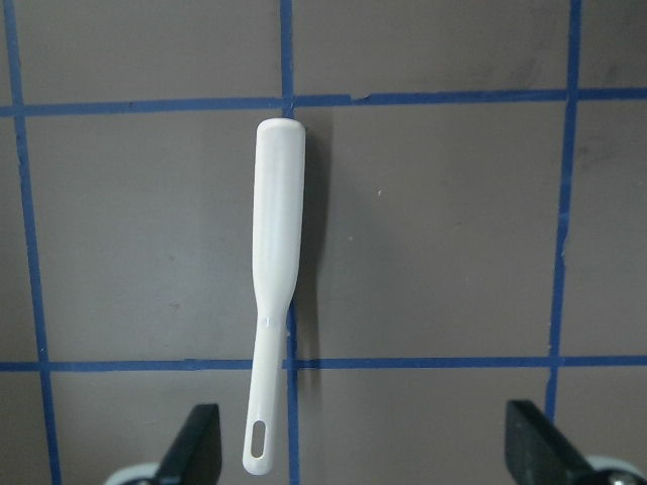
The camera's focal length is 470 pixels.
Q: In this picture, how far from the camera is the point at (489, 463)?
A: Around 453 millimetres.
Q: What distance is the point at (326, 368) from the camera at?
A: The point at (326, 368) sits about 443 millimetres away.
Q: What depth does the camera see the point at (321, 19) at?
A: 394 millimetres, roughly.
